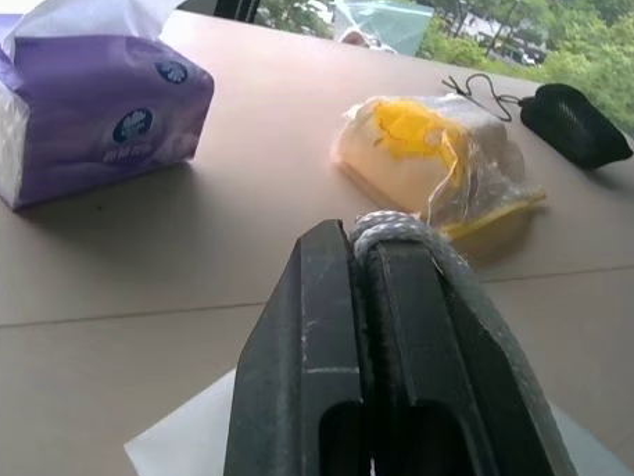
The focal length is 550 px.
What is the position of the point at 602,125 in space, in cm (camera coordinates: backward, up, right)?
(-62.3, 12.9, 32.6)

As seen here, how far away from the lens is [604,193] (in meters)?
0.60

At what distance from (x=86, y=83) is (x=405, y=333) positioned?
0.773 ft

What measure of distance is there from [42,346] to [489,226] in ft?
1.12

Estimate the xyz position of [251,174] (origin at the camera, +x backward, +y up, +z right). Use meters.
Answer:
(-0.368, 0.044, -0.044)

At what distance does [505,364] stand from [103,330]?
0.666 feet

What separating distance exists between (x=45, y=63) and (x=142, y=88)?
4.6cm

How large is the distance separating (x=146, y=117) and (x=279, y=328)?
24.3cm

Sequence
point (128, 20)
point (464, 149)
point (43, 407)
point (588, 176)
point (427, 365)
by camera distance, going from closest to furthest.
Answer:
point (427, 365) → point (43, 407) → point (128, 20) → point (464, 149) → point (588, 176)

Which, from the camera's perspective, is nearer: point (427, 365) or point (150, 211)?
point (427, 365)

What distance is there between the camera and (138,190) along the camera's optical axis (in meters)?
0.31

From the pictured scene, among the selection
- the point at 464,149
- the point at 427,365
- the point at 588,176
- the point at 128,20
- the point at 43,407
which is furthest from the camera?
the point at 588,176

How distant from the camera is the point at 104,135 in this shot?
0.27 meters

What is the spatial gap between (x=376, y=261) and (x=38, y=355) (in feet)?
0.61

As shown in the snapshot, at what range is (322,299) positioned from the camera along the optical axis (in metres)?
0.07

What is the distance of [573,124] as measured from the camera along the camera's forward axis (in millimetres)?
634

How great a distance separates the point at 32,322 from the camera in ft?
0.73

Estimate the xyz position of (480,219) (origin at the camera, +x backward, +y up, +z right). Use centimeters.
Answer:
(-41.2, 1.4, 12.2)

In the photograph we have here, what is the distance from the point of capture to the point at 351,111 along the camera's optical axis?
1.395ft

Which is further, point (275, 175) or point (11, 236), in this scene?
point (275, 175)

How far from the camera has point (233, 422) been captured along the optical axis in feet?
0.20

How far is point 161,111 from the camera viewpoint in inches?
11.35

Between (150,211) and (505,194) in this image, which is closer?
(150,211)
